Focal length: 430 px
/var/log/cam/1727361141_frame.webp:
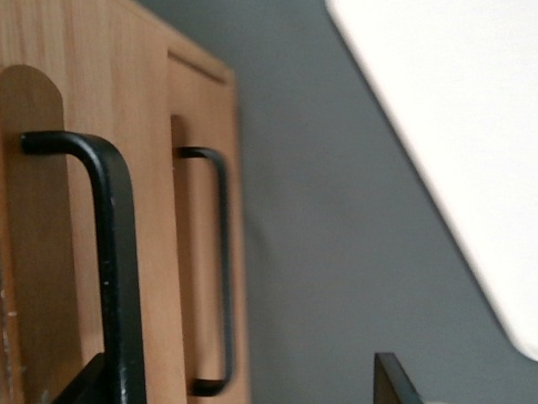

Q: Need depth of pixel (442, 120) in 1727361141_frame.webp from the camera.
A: Around 364 millimetres.
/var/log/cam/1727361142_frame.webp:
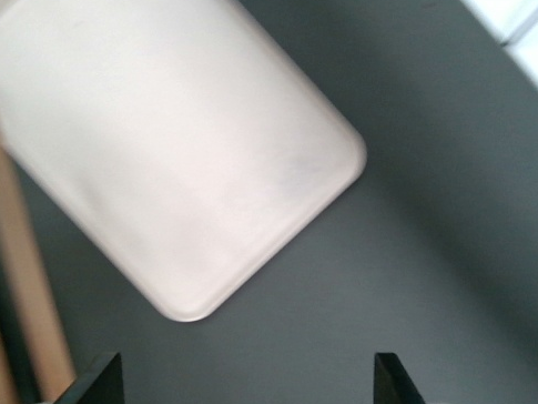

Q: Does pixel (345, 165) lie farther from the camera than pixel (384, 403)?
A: yep
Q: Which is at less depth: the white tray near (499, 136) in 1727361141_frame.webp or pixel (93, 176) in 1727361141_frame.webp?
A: Pixel (93, 176) in 1727361141_frame.webp is closer.
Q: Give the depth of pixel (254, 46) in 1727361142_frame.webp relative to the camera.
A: Depth: 461 millimetres.
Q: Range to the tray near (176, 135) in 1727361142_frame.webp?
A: Around 456 millimetres.
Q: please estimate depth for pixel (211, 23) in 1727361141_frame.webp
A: Depth: 405 millimetres.
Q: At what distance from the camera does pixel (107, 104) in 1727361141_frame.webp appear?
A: Looks like 203 millimetres.
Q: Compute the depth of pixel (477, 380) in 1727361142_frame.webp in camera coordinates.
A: 467 millimetres from the camera.
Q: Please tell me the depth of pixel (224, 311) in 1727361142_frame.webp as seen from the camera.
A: Looks like 456 millimetres.
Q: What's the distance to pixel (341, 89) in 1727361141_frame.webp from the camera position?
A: Approximately 382 millimetres.
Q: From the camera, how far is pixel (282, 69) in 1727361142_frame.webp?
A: It's roughly 462 millimetres from the lens.
